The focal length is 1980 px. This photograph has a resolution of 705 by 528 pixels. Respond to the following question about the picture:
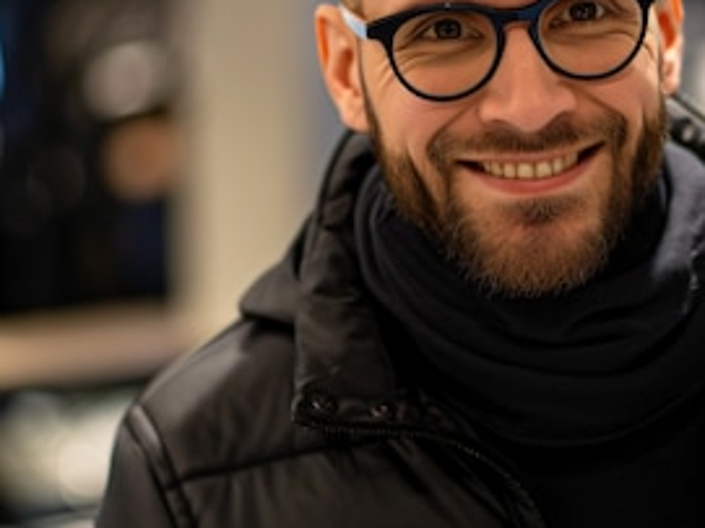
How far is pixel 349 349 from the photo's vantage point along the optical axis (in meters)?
1.56

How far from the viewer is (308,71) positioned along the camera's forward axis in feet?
20.2

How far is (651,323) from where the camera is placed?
1.52m

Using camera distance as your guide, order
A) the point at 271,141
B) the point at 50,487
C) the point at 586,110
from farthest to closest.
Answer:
the point at 271,141
the point at 50,487
the point at 586,110

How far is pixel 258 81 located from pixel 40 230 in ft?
13.3

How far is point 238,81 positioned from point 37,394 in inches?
59.3

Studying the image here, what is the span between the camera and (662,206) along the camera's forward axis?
1590mm

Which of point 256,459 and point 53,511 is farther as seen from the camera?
point 53,511

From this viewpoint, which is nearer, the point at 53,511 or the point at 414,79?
the point at 414,79

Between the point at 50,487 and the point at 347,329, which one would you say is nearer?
the point at 347,329

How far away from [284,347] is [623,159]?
345 mm

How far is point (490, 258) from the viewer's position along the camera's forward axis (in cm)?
149

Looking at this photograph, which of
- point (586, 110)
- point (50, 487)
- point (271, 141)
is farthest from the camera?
point (271, 141)

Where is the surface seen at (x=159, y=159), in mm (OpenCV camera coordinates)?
(-891, -484, 9276)

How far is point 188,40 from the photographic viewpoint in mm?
8054

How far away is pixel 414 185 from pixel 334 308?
14cm

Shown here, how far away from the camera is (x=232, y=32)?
20.3 ft

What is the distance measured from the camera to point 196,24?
6662 mm

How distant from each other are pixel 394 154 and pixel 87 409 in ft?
12.1

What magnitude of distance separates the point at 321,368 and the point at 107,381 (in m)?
3.65

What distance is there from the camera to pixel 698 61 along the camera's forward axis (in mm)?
9065

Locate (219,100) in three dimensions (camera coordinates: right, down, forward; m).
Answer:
(-0.41, -0.51, 6.19)

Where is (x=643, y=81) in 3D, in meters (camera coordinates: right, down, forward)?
(0.22, -0.14, 1.48)
